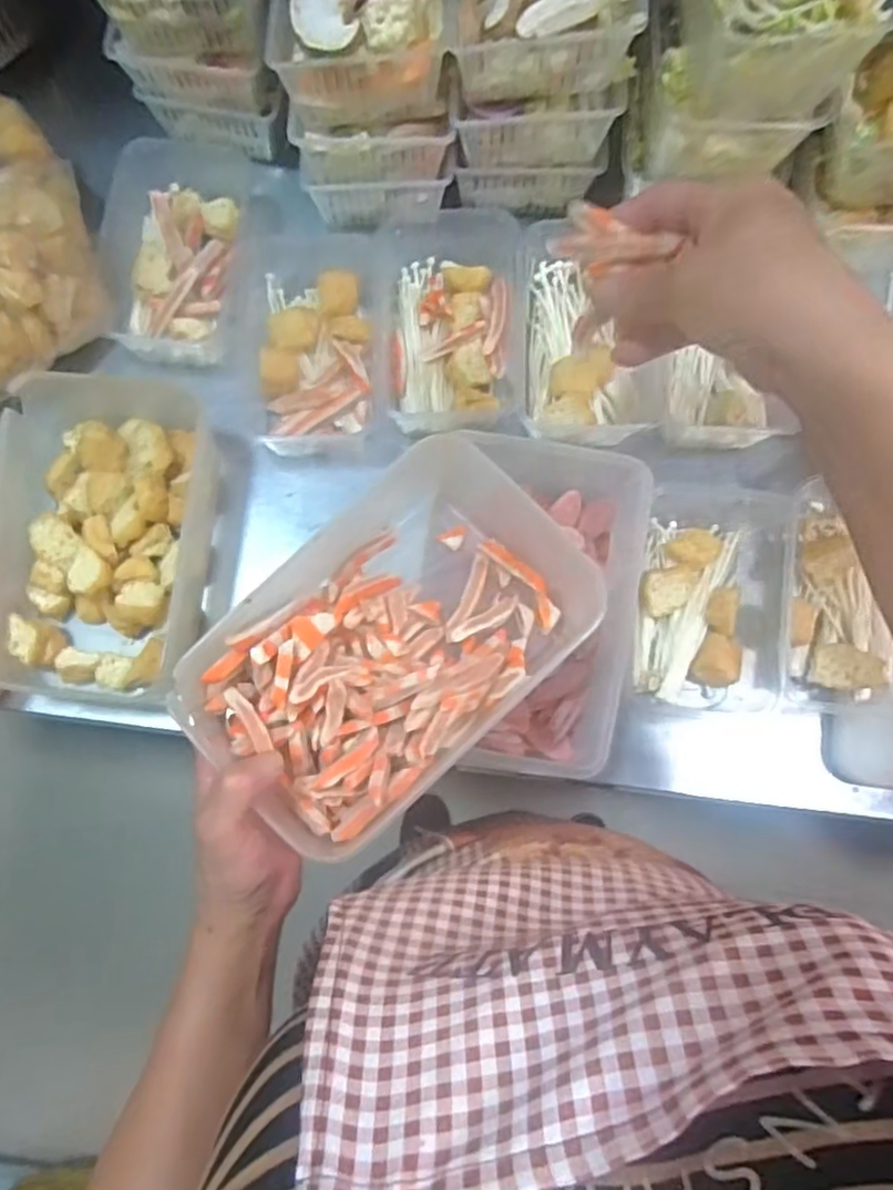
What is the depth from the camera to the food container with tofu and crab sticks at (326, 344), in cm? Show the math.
Edge pixels: (317, 235), (317, 455)
Real size across the line of sight ≈ 17.8 cm
Size in pixels = 455 - 235 = 220 px
Focal length ≈ 710 px
Distance = focal length × real size / size in pixels = 710 × 17.8 / 220 = 57.4 cm
